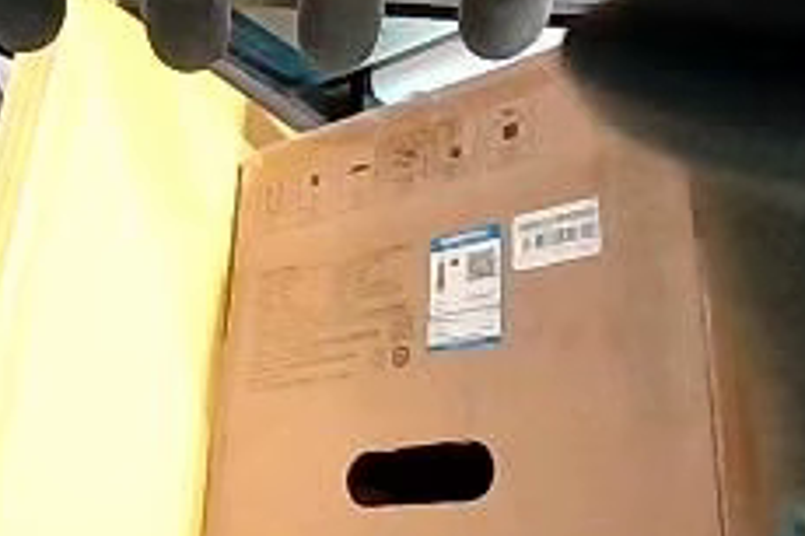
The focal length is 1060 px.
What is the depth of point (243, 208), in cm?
65.5
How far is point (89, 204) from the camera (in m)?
0.573
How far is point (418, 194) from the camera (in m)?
0.566
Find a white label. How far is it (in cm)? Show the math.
Pixel: (561, 232)
Edges: (512, 243), (601, 225)
Apparent span = √((601 - 512)² + (243 - 225)²) = 91 px
Real span ≈ 4.3 cm
Distance from the camera = focal length · real span / apparent span = 1060 · 4.3 / 91 = 50.1 cm
